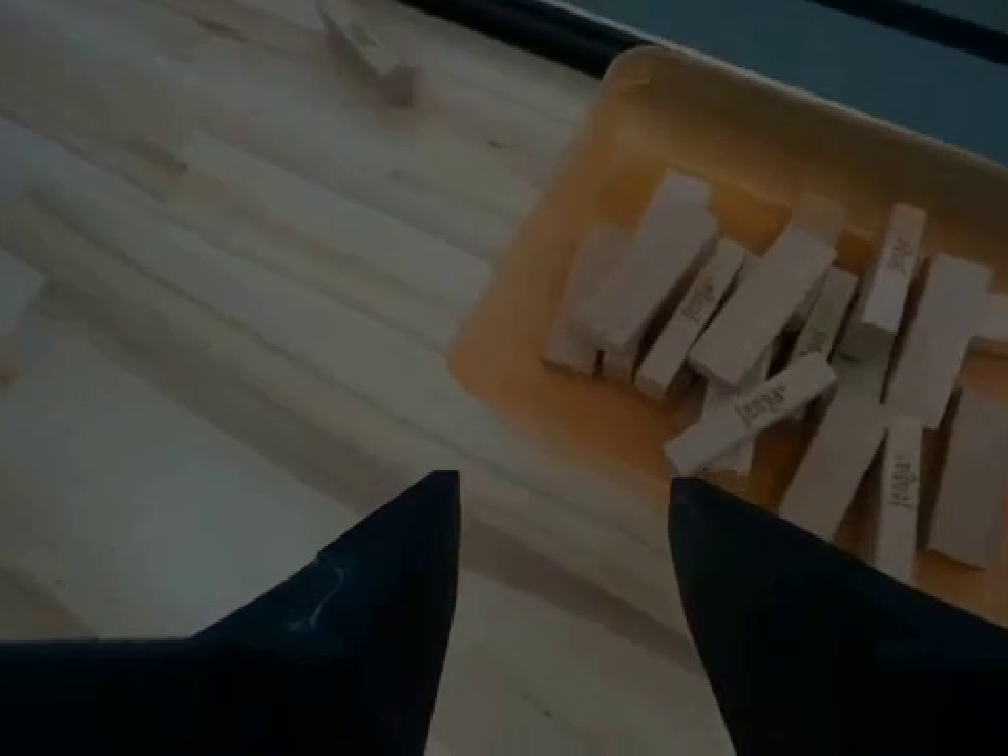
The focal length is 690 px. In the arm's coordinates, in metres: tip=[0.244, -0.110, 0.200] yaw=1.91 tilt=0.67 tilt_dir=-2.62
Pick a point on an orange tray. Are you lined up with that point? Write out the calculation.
Orange tray: pixel (691, 116)
Spot straight below the gripper: (595, 558)
Offset right in the image ≈ 0.055 m
Offset up in the image ≈ 0.213 m
Image right, in the arm's axes = (cos(yaw), sin(yaw)) = (cos(1.91), sin(1.91)) = (-0.333, 0.943)
Image up, in the arm's axes = (-sin(yaw), cos(yaw)) = (-0.943, -0.333)
Move = offset right · image right + offset up · image up = 0.055 · (-0.333, 0.943) + 0.213 · (-0.943, -0.333) = (-0.219, -0.019) m
Goal = tip + move = (0.244, -0.110) + (-0.219, -0.019) = (0.025, -0.129) m
Length of the move = √((-0.219)² + (-0.019)²) = 0.220 m
Lined up (within 0.02 m)? 0.220 ≥ 0.02, so no
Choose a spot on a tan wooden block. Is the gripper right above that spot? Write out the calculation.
Tan wooden block: pixel (952, 305)
Spot straight below the gripper: (595, 558)
Offset right in the image ≈ 0.160 m
Offset up in the image ≈ 0.107 m
Image right, in the arm's axes = (cos(yaw), sin(yaw)) = (cos(1.91), sin(1.91)) = (-0.333, 0.943)
Image up, in the arm's axes = (-sin(yaw), cos(yaw)) = (-0.943, -0.333)
Move = offset right · image right + offset up · image up = 0.160 · (-0.333, 0.943) + 0.107 · (-0.943, -0.333) = (-0.154, 0.115) m
Goal = tip + move = (0.244, -0.110) + (-0.154, 0.115) = (0.090, 0.005) m
Length of the move = √((-0.154)² + 0.115²) = 0.192 m
Lined up (within 0.02 m)? 0.192 ≥ 0.02, so no
